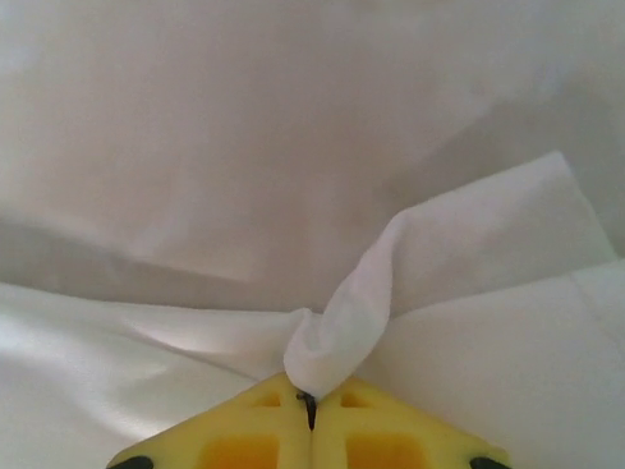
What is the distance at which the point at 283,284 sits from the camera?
96 mm

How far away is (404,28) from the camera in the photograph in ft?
0.263

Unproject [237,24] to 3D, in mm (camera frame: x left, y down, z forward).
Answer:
(13, -35, 82)

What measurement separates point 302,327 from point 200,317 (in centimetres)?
2.0

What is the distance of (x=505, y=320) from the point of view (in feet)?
0.305

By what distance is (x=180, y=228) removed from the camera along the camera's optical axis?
94mm

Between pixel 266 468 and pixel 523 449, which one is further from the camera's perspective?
pixel 523 449

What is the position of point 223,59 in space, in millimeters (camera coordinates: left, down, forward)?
(15, -30, 84)

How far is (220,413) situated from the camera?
3.02 inches

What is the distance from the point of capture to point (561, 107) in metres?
0.082

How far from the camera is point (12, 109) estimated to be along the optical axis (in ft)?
0.297

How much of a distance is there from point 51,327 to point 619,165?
0.109 m

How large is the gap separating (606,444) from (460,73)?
75 mm

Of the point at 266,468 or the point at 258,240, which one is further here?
the point at 258,240

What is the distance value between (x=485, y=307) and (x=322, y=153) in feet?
0.134

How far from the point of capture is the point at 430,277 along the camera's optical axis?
0.092 m

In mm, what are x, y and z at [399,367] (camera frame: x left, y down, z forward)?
(-17, 25, 97)

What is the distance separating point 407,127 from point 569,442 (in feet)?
0.224

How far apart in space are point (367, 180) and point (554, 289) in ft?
0.128

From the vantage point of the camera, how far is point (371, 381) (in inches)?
3.88
